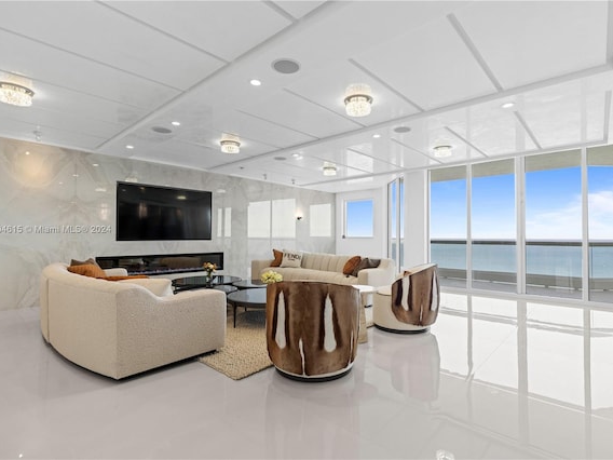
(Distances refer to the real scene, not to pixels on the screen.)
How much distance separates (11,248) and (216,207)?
367 cm

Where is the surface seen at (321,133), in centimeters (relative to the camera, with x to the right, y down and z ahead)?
(22, -142, 486)

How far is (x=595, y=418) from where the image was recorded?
2.16 meters

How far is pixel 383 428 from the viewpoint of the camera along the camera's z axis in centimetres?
207

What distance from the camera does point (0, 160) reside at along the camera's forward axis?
17.3 ft

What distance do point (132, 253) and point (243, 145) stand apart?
3143 millimetres

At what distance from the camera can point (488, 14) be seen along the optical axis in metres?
2.22

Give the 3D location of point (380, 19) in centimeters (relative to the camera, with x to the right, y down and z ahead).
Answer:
(50, -142, 222)

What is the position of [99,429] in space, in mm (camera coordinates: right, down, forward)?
(-1282, 1240, 2112)

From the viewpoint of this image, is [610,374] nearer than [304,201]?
Yes

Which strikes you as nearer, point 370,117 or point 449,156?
point 370,117

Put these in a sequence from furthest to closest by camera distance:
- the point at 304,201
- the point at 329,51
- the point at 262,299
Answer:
1. the point at 304,201
2. the point at 262,299
3. the point at 329,51

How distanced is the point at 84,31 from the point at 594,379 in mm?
4940

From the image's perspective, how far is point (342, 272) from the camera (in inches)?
259

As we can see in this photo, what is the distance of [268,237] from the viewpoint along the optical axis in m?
9.15

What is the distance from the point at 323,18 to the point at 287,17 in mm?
255

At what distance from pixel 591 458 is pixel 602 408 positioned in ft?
2.48

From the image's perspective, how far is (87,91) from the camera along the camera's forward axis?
355cm

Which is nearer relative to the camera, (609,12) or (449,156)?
(609,12)

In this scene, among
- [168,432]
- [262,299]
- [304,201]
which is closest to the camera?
[168,432]

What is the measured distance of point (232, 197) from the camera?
827 centimetres

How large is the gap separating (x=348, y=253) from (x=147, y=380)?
8287 mm

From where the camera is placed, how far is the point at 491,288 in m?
7.10
